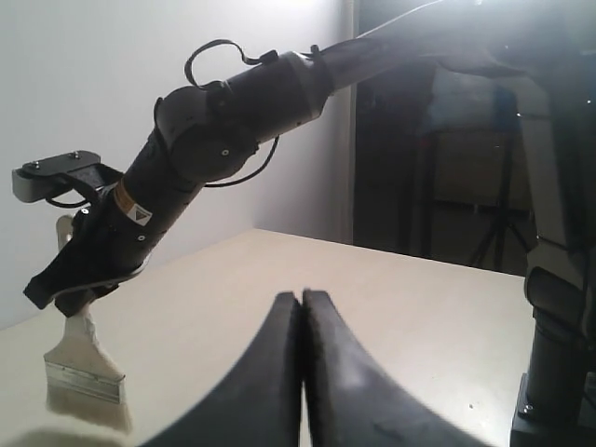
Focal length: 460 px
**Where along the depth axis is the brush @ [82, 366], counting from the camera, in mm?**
472 mm

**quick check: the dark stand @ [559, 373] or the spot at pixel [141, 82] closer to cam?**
The dark stand @ [559, 373]

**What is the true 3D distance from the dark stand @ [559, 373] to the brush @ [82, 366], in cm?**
46.1 cm

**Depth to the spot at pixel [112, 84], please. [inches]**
31.8 in

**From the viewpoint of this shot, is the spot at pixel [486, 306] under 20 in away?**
No

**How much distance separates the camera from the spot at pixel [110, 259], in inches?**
16.1 in

